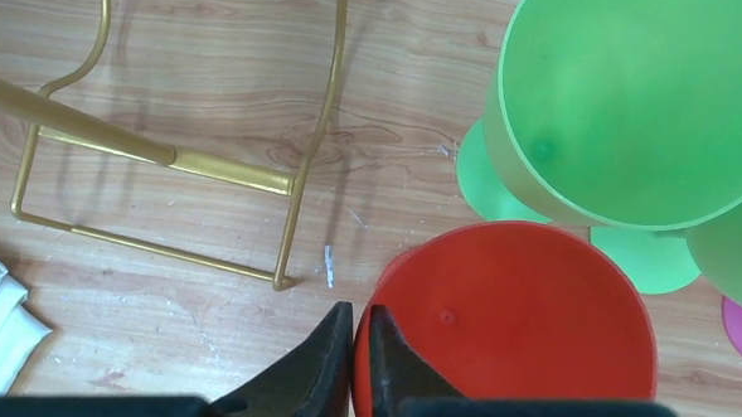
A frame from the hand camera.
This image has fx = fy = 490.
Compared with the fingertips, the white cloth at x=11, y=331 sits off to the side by 22 centimeters left.
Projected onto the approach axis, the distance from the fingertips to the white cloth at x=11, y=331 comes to 8 centimeters.
